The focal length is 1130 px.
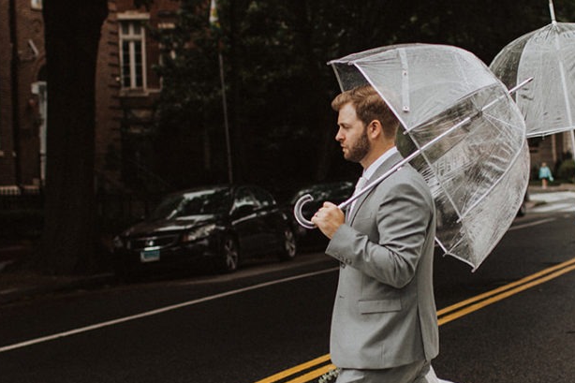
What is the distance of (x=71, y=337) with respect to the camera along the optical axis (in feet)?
39.3

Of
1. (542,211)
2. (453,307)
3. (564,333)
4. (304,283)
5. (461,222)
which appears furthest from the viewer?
(542,211)

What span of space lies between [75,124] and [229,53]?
1320 cm

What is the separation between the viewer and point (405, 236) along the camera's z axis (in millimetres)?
4316

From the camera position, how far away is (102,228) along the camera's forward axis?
1010 inches

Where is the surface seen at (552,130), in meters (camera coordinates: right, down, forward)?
(1.27, -0.29, 5.32)

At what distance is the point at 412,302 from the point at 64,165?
14.7 meters

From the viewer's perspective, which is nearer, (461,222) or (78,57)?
(461,222)

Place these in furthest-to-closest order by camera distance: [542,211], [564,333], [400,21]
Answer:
[542,211], [400,21], [564,333]

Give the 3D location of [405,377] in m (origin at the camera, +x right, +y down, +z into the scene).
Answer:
(0.48, 0.75, 4.49)

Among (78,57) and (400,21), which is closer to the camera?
(78,57)

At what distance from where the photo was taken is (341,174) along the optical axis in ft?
116

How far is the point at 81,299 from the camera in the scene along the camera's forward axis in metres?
16.3

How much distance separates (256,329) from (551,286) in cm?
458

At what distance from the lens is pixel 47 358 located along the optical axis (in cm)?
1068

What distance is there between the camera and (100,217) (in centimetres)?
2643

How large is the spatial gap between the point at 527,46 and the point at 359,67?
1338 millimetres

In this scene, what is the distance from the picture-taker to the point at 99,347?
11.1 m

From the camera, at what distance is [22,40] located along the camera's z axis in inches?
1241

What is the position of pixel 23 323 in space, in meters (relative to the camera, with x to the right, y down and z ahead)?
(-3.11, 1.57, 13.55)

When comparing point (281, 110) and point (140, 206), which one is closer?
point (140, 206)

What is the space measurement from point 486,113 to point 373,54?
1.72ft

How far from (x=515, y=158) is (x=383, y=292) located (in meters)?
0.82
